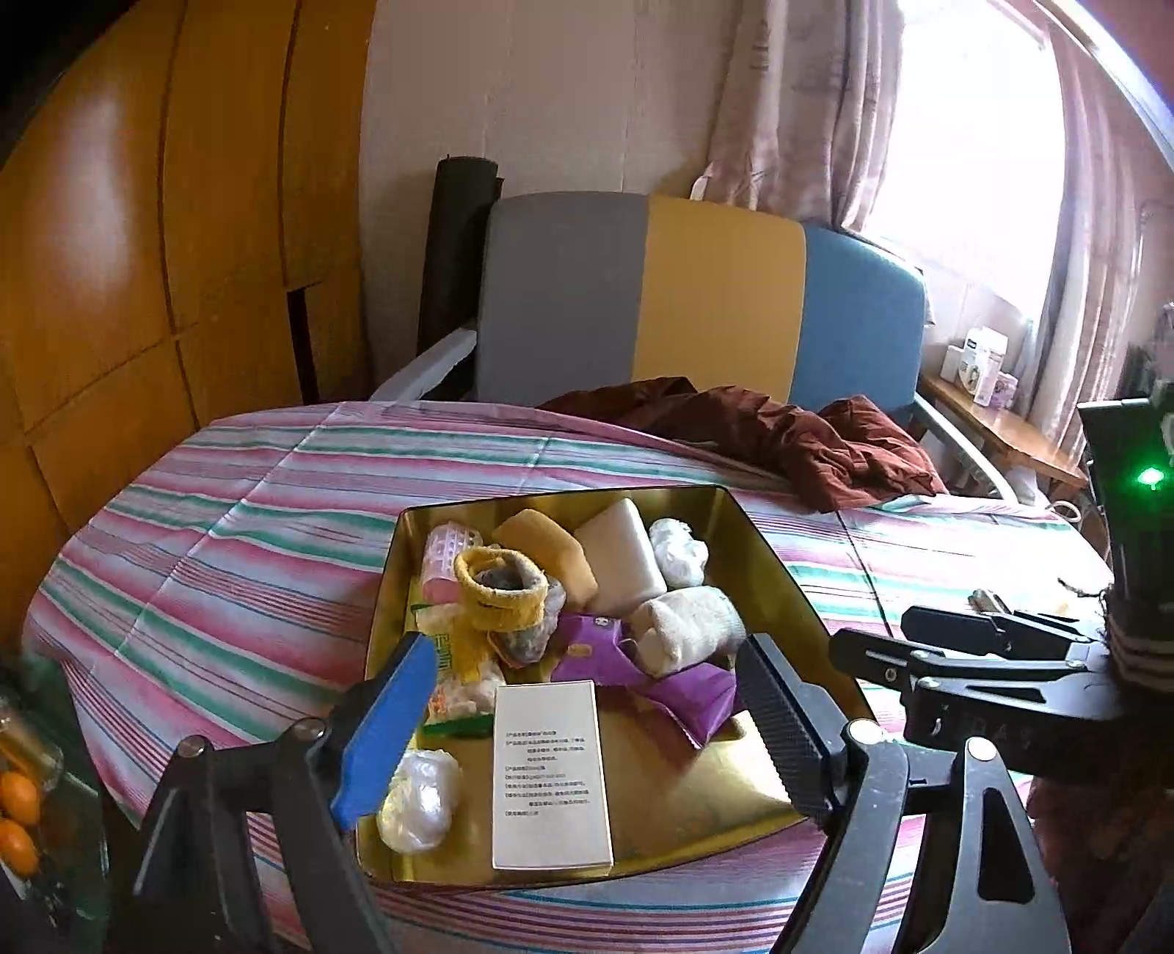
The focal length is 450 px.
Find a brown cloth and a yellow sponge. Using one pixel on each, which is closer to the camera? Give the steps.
Brown cloth: pixel (845, 455), depth: about 46.4 cm
Yellow sponge: pixel (527, 531), depth: about 30.5 cm
Compare the depths: 30.5 < 46.4
Closer: yellow sponge
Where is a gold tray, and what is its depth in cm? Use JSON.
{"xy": [679, 803], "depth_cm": 21.4}
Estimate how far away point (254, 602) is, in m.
0.304
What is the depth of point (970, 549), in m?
0.424
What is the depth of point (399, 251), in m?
1.133
